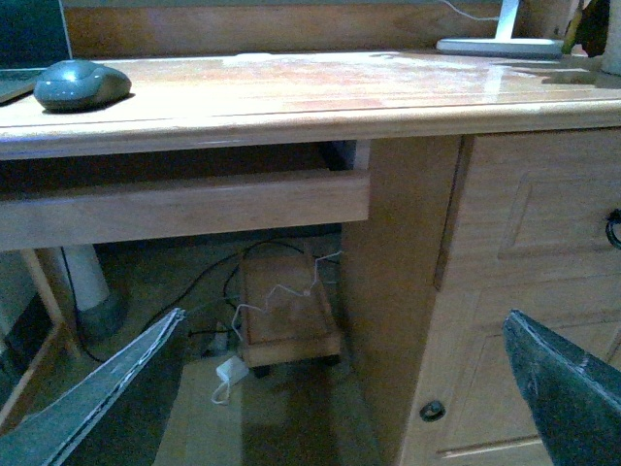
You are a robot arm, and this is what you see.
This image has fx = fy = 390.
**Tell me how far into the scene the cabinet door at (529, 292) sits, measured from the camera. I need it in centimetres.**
The cabinet door at (529, 292) appears at a camera distance of 48 cm.

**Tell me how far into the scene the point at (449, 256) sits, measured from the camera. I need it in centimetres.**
The point at (449, 256) appears at a camera distance of 43 cm.

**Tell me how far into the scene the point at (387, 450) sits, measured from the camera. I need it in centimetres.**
The point at (387, 450) appears at a camera distance of 74 cm.

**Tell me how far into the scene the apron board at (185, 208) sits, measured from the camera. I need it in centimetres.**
The apron board at (185, 208) appears at a camera distance of 33 cm.

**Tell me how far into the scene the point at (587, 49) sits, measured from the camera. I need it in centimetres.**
The point at (587, 49) appears at a camera distance of 56 cm.

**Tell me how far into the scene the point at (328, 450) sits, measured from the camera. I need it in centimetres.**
The point at (328, 450) appears at a camera distance of 83 cm.

